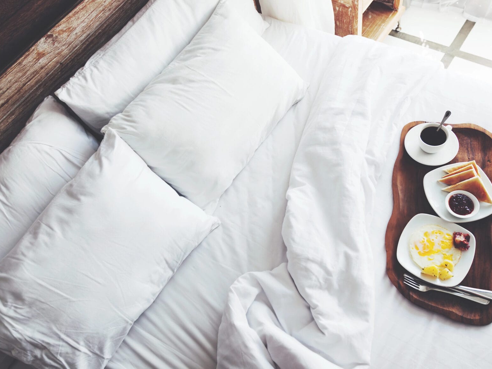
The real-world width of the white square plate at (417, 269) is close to 0.166 metres.
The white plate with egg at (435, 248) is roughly 0.166 metres across.
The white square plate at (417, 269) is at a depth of 1.025 metres.
